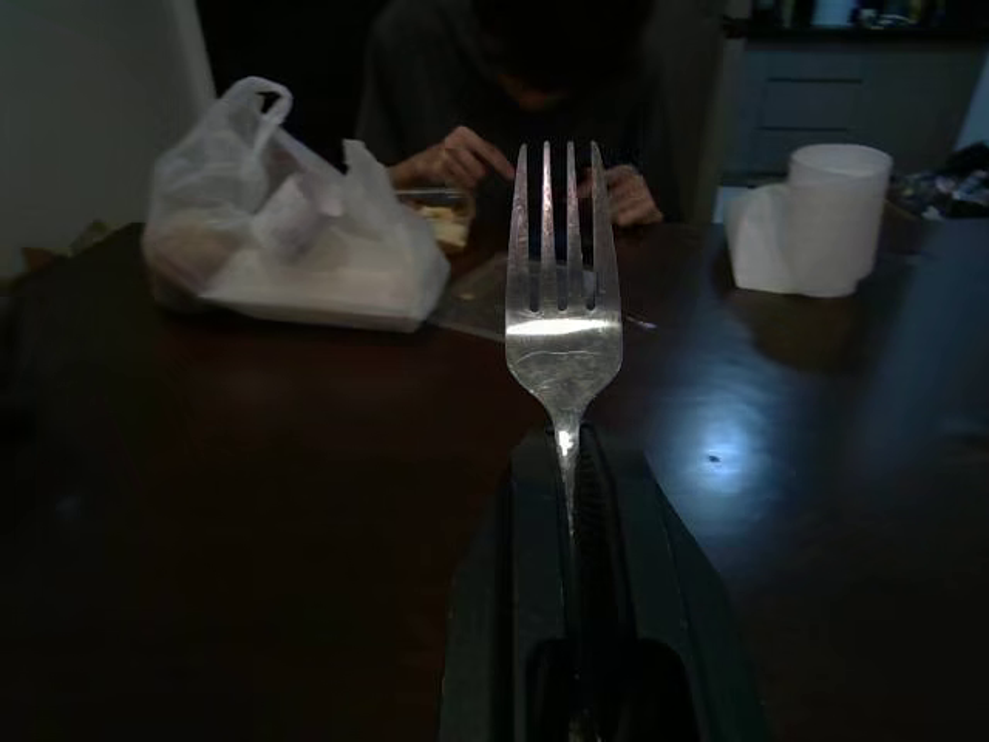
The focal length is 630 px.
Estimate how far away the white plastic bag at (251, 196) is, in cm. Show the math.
Real size ≈ 20.6 cm
Edge pixels: (153, 186), (415, 215)
Apparent size = √((415 - 153)² + (215 - 186)²) = 264 px
Distance = focal length × real size / apparent size = 630 × 20.6 / 264 = 49.2 cm
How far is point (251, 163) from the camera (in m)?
0.524
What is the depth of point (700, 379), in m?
0.409
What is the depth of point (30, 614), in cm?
25.0
